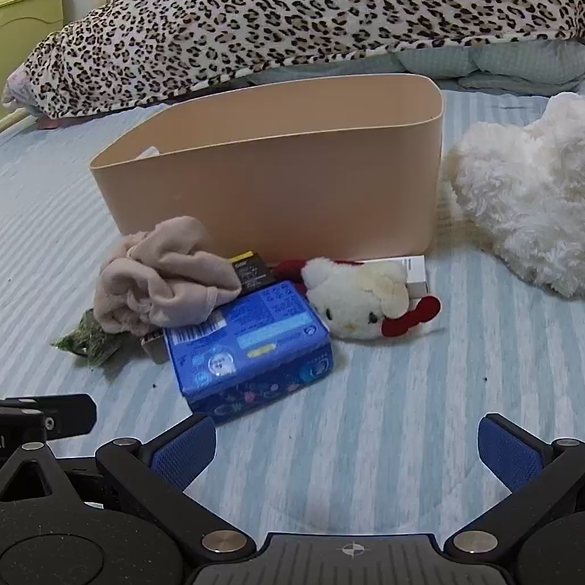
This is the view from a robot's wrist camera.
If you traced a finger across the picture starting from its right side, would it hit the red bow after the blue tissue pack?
no
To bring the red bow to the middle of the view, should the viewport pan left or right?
right
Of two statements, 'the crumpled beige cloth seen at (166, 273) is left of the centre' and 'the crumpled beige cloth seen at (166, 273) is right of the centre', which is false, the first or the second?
the second
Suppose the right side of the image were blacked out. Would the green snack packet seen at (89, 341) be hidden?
no
